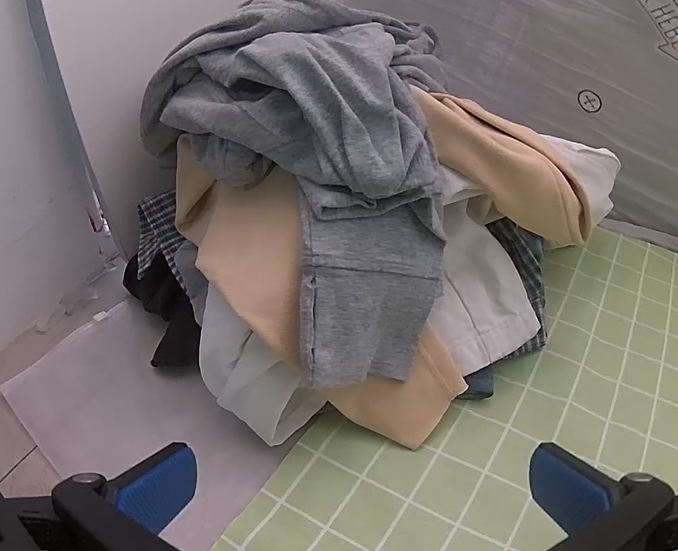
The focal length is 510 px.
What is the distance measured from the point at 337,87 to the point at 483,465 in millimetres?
272

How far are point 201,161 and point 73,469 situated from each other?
260 mm

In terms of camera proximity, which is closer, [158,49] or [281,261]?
[281,261]

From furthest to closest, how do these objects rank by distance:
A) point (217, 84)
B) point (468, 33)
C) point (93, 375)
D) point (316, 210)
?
point (468, 33) > point (93, 375) > point (217, 84) > point (316, 210)

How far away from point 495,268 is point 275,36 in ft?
0.76

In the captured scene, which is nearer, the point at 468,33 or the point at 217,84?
the point at 217,84

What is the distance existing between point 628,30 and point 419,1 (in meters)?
0.26

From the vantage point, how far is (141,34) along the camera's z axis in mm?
459

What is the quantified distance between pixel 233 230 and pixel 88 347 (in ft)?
0.74

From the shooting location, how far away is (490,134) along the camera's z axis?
13.39 inches

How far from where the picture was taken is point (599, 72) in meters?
0.48

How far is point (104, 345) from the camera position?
0.45m

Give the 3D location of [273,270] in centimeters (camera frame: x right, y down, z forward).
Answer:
(-4.1, -0.4, 31.5)

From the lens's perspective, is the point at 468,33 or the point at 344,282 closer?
the point at 344,282

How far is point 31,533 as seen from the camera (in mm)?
75

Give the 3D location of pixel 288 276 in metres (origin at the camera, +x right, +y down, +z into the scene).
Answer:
(-0.031, 0.001, 0.311)

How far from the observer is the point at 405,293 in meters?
0.33

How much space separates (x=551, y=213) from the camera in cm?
34.5

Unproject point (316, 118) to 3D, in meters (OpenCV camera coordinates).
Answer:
(-0.013, -0.094, 0.292)

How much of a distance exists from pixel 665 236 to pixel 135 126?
616mm

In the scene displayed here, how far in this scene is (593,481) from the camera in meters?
0.10

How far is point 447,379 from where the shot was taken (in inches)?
14.00

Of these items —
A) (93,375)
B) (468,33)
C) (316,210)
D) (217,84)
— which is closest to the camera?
(316,210)
